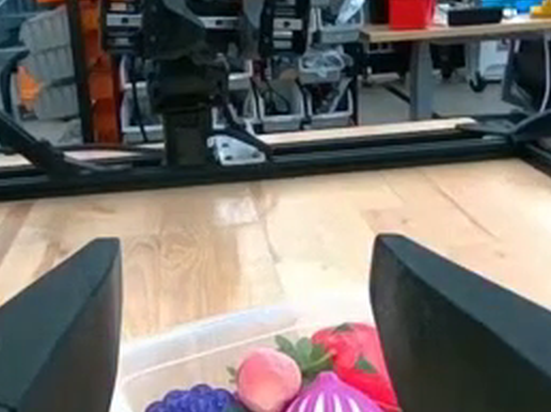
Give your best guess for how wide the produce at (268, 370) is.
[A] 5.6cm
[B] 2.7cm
B
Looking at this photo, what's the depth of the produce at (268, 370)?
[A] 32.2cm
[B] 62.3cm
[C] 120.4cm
A
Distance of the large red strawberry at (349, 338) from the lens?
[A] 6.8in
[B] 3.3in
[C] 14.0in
C
